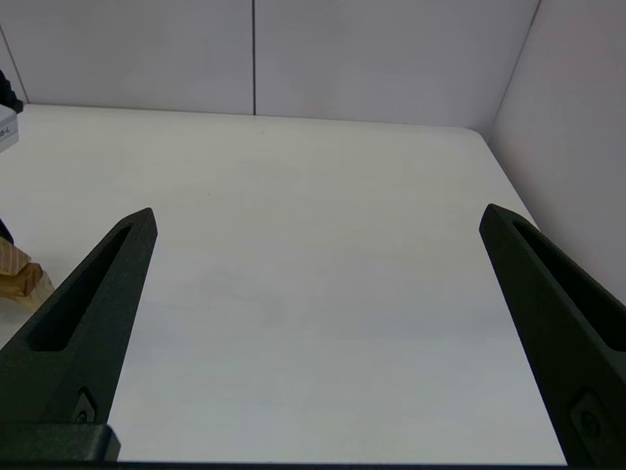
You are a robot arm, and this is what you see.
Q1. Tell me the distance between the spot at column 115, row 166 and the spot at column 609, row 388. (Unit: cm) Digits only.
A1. 59.8

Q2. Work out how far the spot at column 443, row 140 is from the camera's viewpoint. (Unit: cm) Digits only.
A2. 68.6

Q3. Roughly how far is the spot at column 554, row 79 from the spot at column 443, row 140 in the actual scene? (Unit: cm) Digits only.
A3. 16.9

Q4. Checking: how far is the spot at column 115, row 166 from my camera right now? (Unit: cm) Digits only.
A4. 56.4

